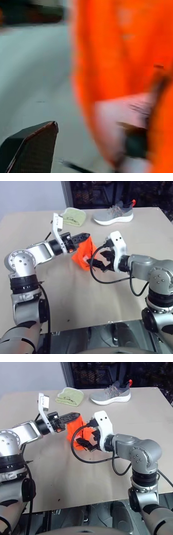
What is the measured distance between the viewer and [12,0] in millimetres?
124

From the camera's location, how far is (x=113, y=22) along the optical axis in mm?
123

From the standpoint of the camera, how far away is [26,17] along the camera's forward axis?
0.421 ft

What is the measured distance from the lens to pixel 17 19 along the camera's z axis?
128 mm

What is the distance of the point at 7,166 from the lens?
0.067 m

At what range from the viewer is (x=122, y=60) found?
0.415ft

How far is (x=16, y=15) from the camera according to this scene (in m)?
0.127

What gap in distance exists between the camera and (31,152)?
0.078 metres

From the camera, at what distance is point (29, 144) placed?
77mm
